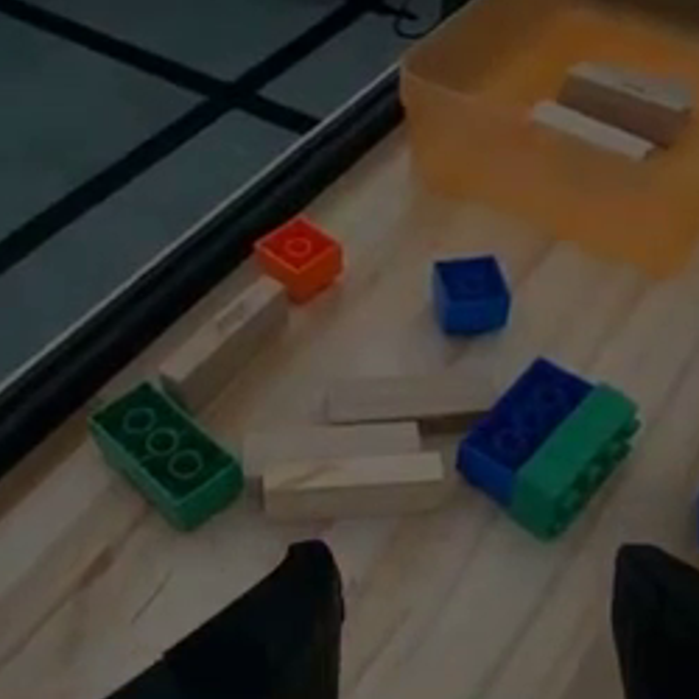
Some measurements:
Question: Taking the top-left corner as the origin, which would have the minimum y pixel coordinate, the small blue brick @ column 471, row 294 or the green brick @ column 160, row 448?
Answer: The small blue brick

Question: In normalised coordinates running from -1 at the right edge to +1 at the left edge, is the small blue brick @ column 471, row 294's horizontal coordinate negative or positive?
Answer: Negative

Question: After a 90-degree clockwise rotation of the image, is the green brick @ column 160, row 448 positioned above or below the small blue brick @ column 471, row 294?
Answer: Above

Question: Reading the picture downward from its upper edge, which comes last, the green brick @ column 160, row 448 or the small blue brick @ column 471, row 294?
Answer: The green brick

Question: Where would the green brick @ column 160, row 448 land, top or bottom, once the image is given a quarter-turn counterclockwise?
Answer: Bottom

